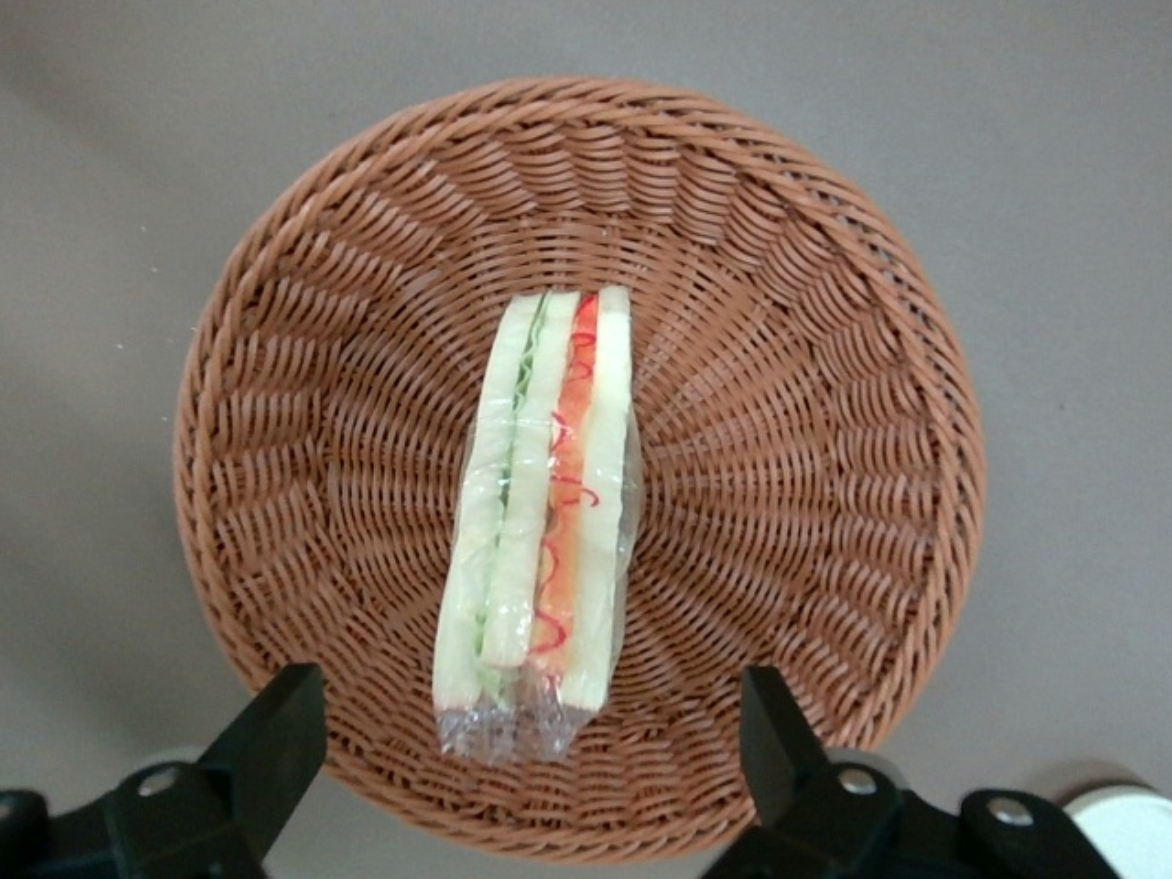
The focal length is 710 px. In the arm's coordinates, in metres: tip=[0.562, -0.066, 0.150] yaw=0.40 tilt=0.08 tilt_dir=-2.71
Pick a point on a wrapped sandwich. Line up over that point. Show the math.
Wrapped sandwich: at (546, 504)
Spot straight below the gripper: (555, 619)
Error right in the image ≈ -0.005 m
Error up in the image ≈ 0.027 m
Image right, in the arm's axes = (cos(yaw), sin(yaw)) = (cos(0.40), sin(0.40)) = (0.921, 0.389)
Image up, in the arm's axes = (-sin(yaw), cos(yaw)) = (-0.389, 0.921)
Move = error right × image right + error up × image up = -0.005 × (0.921, 0.389) + 0.027 × (-0.389, 0.921) = (-0.015, 0.023) m
New position = tip + move = (0.562, -0.066) + (-0.015, 0.023) = (0.547, -0.043) m
Length of the move = √((-0.015)² + 0.023²) = 0.027 m
Already lined up (within 0.02 m)? 0.027 ≥ 0.02, so no
